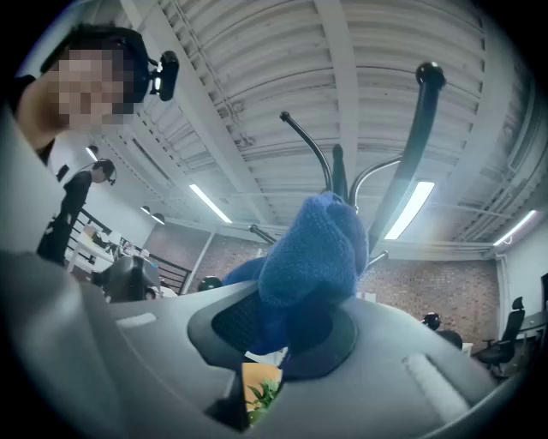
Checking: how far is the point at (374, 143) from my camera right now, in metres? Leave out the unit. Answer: 1.175
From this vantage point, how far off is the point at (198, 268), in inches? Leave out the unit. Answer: 136.8
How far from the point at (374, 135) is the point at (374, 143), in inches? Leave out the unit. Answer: 4.3
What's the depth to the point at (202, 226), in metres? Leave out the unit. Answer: 4.285
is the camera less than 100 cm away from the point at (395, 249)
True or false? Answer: False.
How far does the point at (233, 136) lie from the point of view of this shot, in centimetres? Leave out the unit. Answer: 166.2
